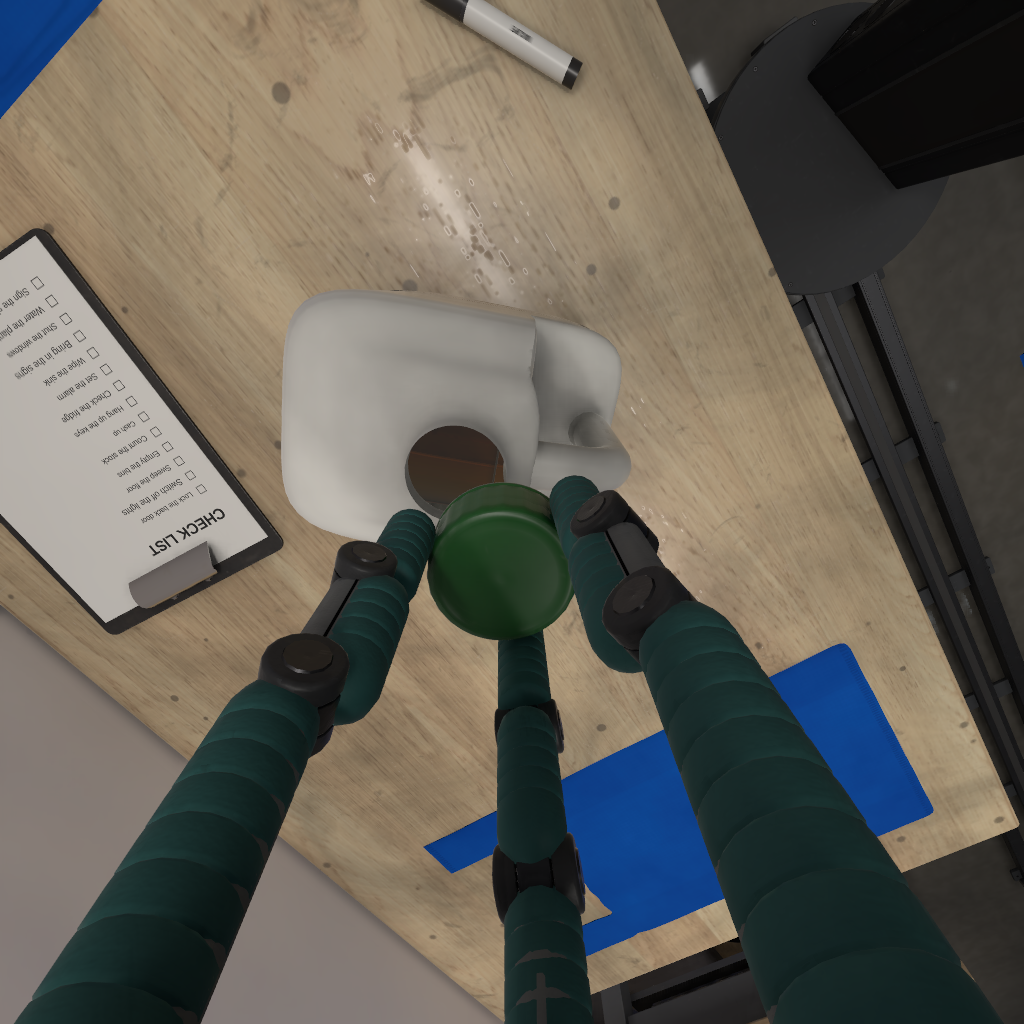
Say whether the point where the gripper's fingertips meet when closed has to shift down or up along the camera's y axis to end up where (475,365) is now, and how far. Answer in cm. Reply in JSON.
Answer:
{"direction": "up", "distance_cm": 8.4}

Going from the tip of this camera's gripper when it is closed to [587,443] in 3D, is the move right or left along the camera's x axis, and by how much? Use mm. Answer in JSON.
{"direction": "right", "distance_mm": 45}

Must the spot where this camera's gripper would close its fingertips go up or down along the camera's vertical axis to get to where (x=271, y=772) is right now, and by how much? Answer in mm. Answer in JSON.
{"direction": "down", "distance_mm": 17}

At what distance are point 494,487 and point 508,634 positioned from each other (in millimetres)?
47

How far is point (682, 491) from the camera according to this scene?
20.23 inches

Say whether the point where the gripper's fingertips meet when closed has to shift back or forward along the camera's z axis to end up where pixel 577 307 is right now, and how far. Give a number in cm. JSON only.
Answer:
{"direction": "forward", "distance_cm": 28.5}

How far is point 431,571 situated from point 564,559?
40 millimetres

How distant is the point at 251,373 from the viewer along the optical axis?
469 millimetres

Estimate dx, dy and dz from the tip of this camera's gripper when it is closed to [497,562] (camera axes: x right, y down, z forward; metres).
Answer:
(-0.001, -0.004, -0.005)

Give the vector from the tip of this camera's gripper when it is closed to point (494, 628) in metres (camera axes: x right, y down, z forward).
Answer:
(-0.002, 0.017, 0.004)

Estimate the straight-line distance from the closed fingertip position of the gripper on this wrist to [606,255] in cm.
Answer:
36.3

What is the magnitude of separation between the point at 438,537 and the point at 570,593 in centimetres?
4.4

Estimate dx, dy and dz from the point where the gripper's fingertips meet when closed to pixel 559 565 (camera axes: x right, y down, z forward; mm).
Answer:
(17, -3, -4)

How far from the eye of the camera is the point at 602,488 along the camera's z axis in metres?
0.261

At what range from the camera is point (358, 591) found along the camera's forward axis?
12.2 cm

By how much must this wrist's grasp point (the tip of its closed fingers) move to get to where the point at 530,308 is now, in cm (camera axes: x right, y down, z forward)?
(1.9, -19.1, 28.5)

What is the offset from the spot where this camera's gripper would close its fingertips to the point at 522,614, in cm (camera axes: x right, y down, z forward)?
(0.6, 1.3, 0.2)

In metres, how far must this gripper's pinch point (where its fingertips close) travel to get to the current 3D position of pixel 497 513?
0.022

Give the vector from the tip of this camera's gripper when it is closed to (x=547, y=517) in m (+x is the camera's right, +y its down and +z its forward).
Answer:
(0.014, -0.018, -0.007)

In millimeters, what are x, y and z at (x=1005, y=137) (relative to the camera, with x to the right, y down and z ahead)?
(662, -502, 717)
